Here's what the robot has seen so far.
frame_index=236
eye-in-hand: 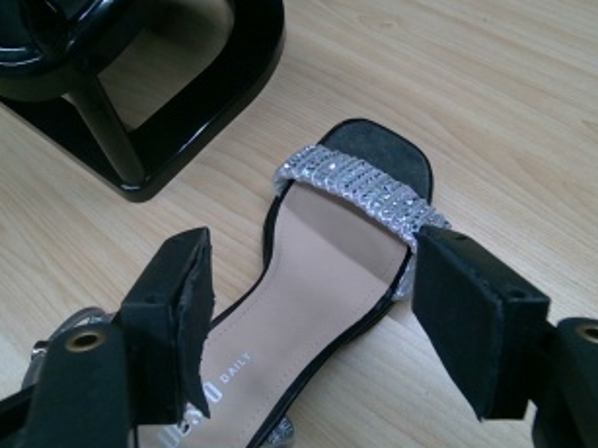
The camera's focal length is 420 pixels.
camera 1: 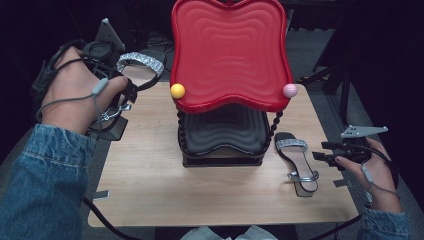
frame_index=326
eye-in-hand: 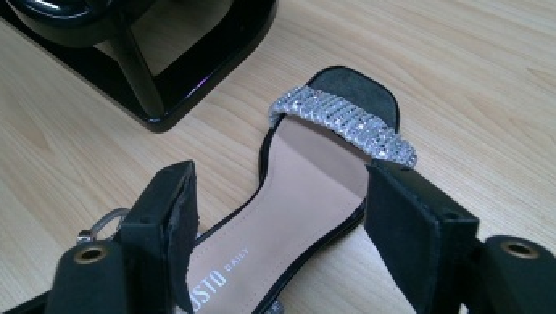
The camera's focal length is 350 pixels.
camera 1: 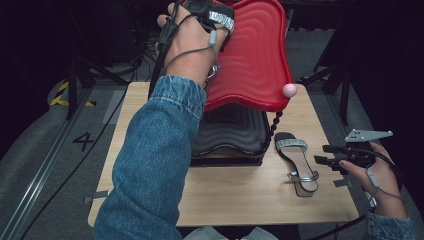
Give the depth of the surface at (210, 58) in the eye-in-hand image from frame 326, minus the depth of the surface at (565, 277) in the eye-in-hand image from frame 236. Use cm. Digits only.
5.7
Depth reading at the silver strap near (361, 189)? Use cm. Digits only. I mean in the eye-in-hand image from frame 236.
21.1
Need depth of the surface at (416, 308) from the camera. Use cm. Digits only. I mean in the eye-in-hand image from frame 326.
7.9
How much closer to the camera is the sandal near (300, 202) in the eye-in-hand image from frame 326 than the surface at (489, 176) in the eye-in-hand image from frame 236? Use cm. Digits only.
5.4
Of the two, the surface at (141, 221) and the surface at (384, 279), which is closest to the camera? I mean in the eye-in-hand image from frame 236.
surface at (384, 279)
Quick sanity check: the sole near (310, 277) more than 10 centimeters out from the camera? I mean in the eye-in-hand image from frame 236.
Yes
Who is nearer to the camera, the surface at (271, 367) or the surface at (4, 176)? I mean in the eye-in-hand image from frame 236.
surface at (271, 367)
